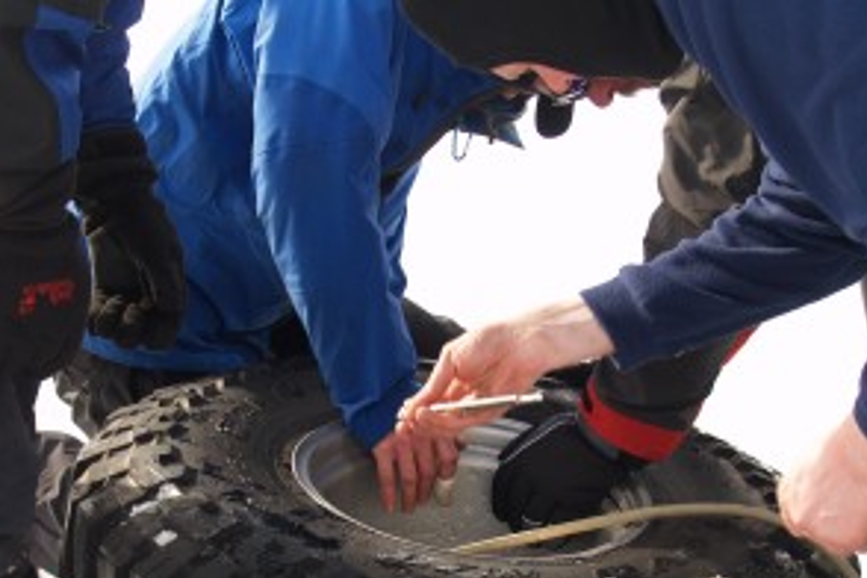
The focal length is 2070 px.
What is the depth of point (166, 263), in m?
2.406
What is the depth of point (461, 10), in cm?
178.7
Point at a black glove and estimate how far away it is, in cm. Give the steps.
Location: (128, 243)
Edges: (110, 134), (148, 346)
Span in pixels = √((148 − 110)² + (346 − 134)²) = 215 px
Real span ≈ 25.1 cm
Distance = focal length × real span ÷ span in pixels = 2070 × 25.1 ÷ 215 = 241.7 cm
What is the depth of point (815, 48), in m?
1.541
